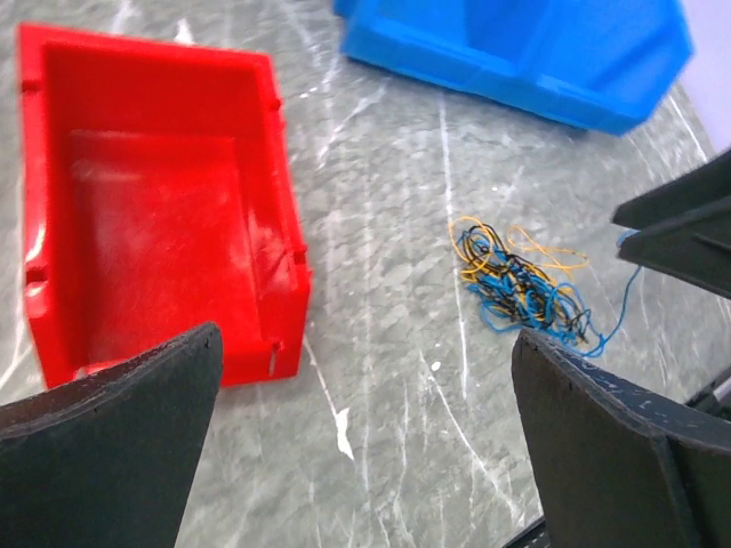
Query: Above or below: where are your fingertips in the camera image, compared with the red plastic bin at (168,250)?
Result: Below
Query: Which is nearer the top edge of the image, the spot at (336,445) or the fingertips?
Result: The fingertips
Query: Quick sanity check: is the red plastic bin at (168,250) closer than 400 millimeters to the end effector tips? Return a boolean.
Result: True
